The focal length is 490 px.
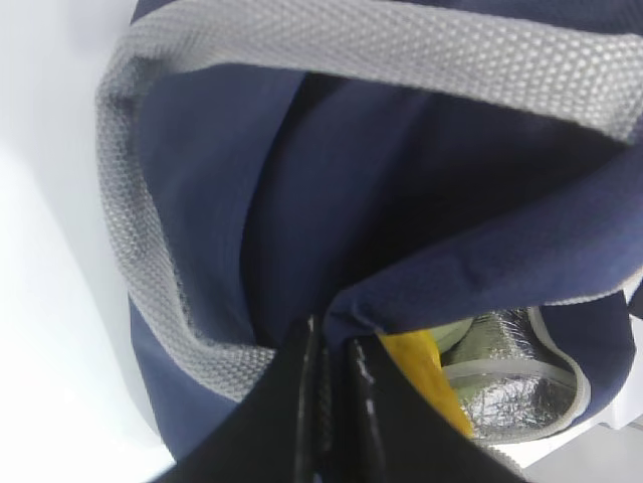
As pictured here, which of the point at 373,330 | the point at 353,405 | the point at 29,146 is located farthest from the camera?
the point at 29,146

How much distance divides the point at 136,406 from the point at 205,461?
7.86 inches

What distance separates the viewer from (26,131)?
0.672ft

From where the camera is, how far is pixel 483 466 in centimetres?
6.4

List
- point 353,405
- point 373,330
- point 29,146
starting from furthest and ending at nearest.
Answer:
point 29,146 > point 373,330 > point 353,405

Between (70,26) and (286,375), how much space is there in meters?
0.19

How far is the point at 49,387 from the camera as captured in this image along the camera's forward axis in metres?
0.22

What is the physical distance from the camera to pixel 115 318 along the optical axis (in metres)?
0.23

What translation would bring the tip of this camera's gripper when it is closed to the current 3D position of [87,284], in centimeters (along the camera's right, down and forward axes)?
(-10.8, -0.9, 10.3)

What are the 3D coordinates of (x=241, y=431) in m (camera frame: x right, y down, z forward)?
(-0.012, 0.030, 0.072)

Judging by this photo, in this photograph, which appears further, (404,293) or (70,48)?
(70,48)

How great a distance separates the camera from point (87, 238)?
0.728 feet

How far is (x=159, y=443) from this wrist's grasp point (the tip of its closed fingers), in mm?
171

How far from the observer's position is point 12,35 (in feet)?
0.65

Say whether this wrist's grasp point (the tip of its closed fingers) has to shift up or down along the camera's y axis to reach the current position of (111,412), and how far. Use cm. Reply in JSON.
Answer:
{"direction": "down", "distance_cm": 5.2}

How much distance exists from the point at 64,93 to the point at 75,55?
0.055 feet

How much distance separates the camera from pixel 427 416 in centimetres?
7.7

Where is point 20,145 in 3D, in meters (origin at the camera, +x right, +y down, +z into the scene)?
(-0.123, -0.032, 0.204)

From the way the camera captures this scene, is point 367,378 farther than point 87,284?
No

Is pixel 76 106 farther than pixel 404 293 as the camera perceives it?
Yes

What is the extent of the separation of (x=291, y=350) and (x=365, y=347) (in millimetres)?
15

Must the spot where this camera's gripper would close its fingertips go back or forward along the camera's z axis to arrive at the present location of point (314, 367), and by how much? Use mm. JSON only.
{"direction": "back", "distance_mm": 27}

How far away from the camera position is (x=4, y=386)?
0.21 m

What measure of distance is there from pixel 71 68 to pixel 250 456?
202mm

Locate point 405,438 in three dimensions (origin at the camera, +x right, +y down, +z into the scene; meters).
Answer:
(0.012, 0.030, 0.071)

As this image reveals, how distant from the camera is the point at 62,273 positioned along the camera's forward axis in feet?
0.71

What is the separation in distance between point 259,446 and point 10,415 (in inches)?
7.56
